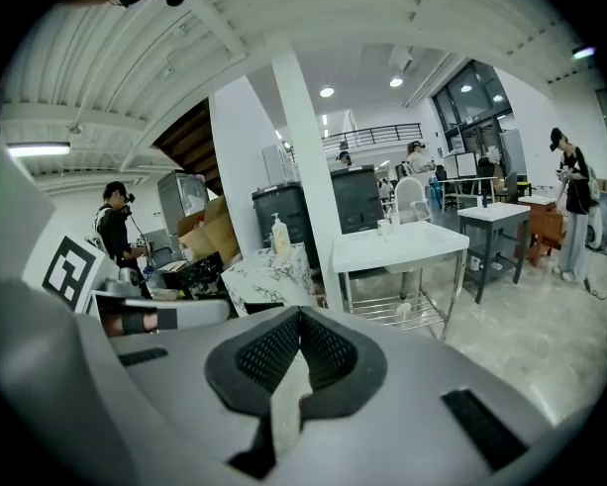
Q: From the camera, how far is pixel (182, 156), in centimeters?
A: 203.8 cm
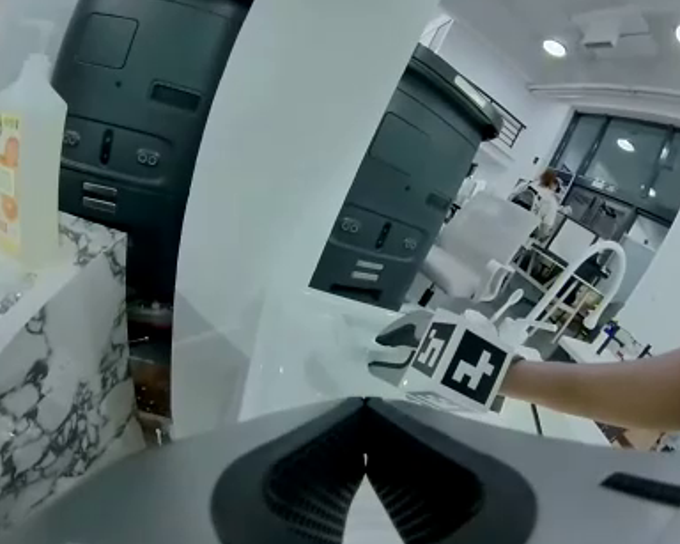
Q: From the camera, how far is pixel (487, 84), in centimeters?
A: 458.8 cm
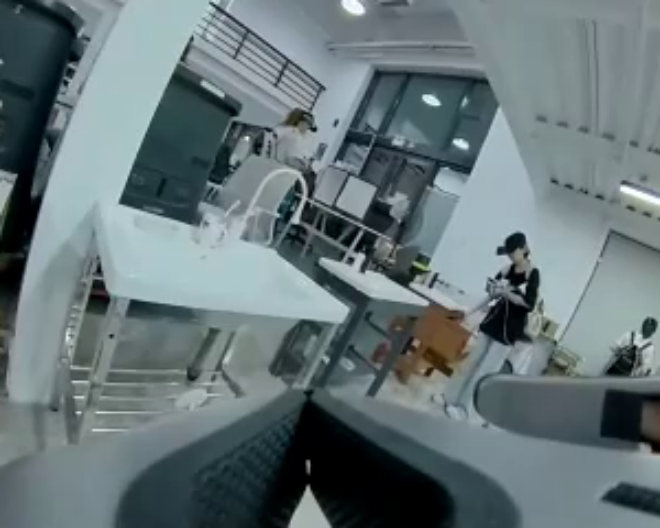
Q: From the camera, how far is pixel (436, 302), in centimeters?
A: 276.4 cm
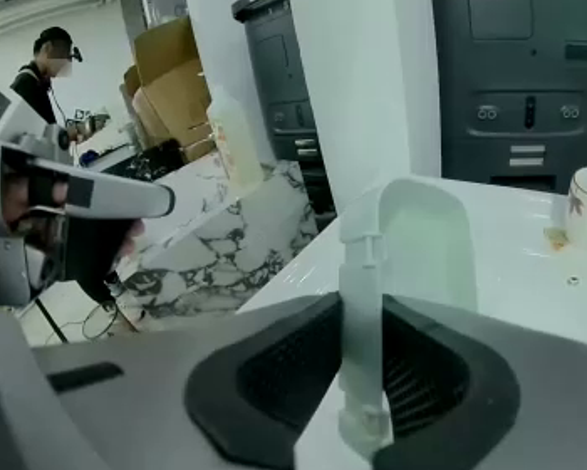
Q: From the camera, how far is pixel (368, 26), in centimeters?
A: 29.8 cm
